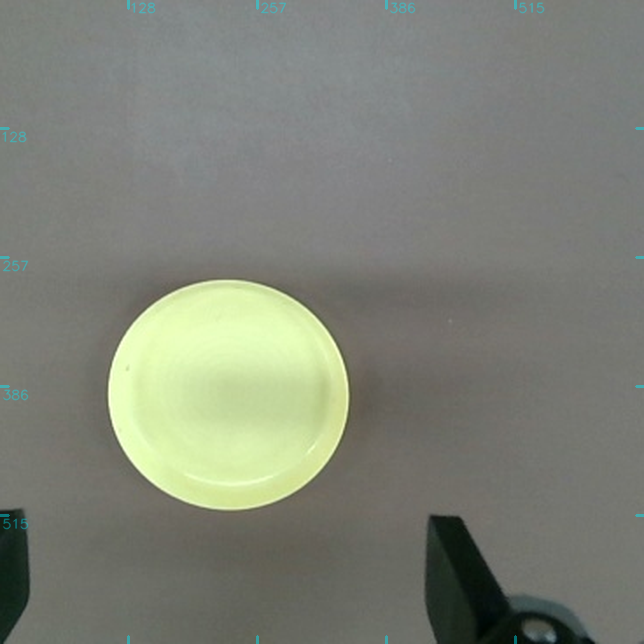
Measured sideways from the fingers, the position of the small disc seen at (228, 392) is 24 millimetres left.
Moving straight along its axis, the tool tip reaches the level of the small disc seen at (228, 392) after 366 millimetres.
